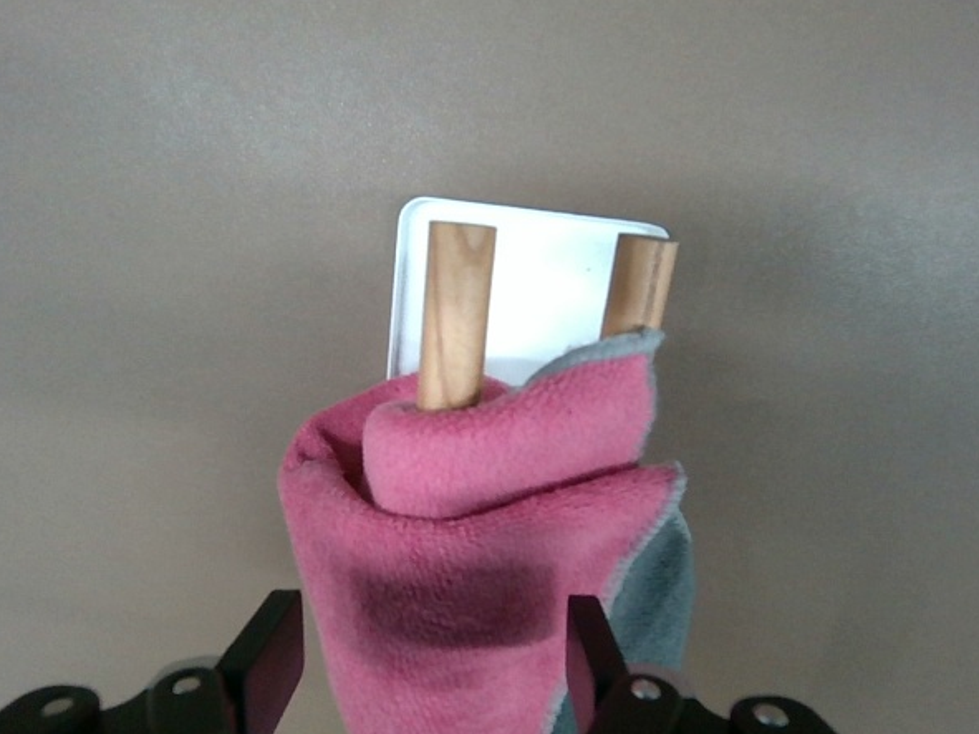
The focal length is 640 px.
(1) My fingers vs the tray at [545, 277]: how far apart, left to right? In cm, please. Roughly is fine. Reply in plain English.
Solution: The horizontal offset in the image from the tool tip to the tray at [545, 277] is 4 centimetres to the right.
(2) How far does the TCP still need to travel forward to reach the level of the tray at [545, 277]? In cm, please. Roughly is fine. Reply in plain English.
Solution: Along the gripper's pointing direction, the tray at [545, 277] lies ahead of the fingertips by 10 centimetres.
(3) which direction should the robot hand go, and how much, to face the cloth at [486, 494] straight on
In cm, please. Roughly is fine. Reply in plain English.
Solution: Aligning the claw with the cloth at [486, 494] in the gripper's own frame takes 1 centimetre to the right and 4 centimetres up.
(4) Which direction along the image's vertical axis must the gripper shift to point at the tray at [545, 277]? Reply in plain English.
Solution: To point straight at the tray at [545, 277], the robot's hand shifts in its camera picture up.
